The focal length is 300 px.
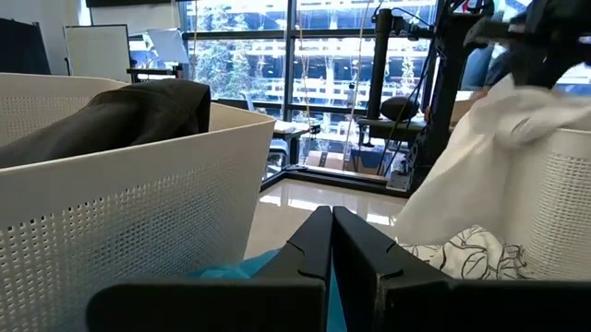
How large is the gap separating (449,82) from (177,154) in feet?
1.979

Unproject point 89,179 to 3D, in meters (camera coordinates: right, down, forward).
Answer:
(-0.111, 0.005, 0.158)

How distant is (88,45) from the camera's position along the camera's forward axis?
3.301 metres

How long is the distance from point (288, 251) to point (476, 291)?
0.043 metres

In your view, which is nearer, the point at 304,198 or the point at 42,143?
the point at 42,143

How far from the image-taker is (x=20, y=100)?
34.6 centimetres

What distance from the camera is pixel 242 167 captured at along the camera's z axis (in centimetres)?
29.5

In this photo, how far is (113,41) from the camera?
321.7cm

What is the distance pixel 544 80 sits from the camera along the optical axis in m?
0.360

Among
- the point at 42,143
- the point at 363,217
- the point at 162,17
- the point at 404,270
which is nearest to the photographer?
the point at 404,270

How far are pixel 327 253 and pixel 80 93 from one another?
46.6 centimetres

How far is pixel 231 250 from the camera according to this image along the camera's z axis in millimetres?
332

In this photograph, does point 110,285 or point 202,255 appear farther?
point 202,255

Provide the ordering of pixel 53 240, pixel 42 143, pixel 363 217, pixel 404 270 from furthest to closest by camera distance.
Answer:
pixel 363 217 → pixel 42 143 → pixel 53 240 → pixel 404 270

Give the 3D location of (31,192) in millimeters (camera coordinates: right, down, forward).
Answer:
(-120, 10, 133)

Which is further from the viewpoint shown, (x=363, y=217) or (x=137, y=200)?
(x=363, y=217)

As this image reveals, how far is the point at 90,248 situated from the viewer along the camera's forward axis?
171 millimetres

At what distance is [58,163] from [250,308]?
0.499 ft

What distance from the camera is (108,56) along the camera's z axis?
3.257m

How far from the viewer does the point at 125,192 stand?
0.596 ft

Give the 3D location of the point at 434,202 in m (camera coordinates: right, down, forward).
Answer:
(0.149, 0.036, 0.326)

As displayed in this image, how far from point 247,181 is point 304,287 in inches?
11.12

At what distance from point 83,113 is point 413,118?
118.1 cm
